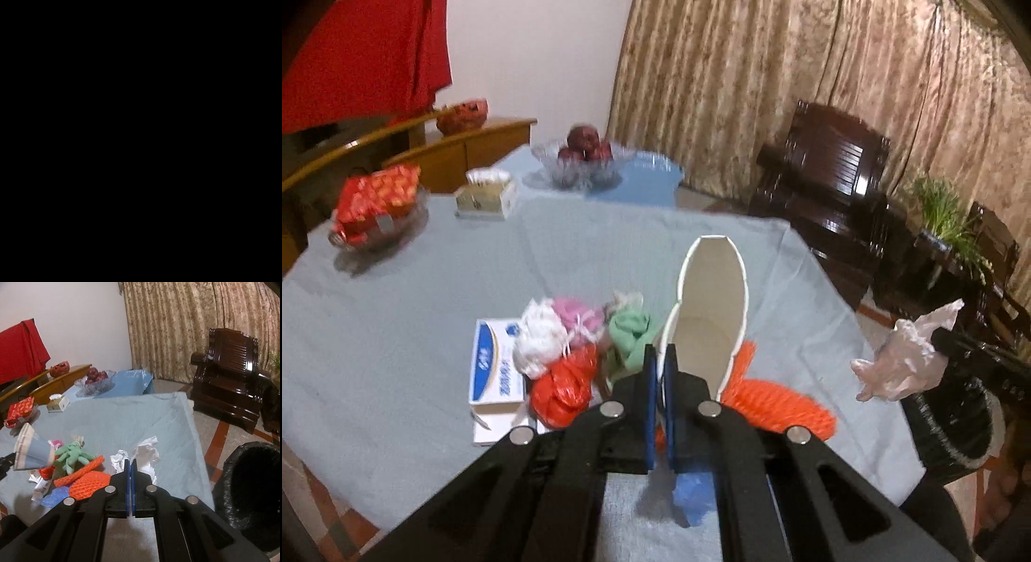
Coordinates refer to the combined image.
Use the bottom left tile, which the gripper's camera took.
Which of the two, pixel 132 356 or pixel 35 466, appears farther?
pixel 132 356

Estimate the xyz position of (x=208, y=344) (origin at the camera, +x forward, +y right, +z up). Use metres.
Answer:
(1.502, 1.026, 1.127)

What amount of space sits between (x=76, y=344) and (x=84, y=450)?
1.873 m

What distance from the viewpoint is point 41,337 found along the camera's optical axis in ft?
3.559

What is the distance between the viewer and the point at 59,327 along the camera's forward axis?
1220 mm

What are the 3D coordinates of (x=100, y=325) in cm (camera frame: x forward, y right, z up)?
(172.5, -60.9, 163.4)

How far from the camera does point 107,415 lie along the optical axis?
0.516 meters

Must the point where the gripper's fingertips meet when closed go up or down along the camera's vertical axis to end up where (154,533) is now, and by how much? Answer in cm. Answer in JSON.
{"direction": "down", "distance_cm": 15.8}

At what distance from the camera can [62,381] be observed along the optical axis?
48.42 inches

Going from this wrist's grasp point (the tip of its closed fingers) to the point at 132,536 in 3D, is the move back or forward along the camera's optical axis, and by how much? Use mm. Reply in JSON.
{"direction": "forward", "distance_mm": 48}

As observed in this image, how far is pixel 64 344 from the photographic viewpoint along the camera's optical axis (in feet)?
4.615

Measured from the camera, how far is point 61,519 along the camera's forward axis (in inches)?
1.75

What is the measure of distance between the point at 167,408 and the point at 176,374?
6.340 feet

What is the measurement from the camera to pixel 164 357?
2.122 meters

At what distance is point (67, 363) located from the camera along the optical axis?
1.270 metres

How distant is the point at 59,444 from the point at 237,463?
19.26 inches

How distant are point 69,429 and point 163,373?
7.144 ft

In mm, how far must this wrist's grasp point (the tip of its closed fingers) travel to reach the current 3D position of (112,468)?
211

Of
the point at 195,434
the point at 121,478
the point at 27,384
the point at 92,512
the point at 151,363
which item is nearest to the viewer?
the point at 92,512

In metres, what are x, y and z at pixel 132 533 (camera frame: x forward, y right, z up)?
(0.180, -0.009, -0.203)

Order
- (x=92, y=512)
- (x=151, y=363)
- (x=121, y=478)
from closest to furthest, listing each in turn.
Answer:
(x=92, y=512)
(x=121, y=478)
(x=151, y=363)

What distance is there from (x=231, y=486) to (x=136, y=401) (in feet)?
1.510

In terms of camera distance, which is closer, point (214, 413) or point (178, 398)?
point (178, 398)

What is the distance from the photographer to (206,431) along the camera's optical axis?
111.1 centimetres

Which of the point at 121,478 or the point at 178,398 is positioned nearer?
the point at 121,478

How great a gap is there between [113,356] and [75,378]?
1.112 metres

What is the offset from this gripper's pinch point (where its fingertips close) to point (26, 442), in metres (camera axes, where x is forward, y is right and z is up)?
(0.028, -0.176, 0.011)
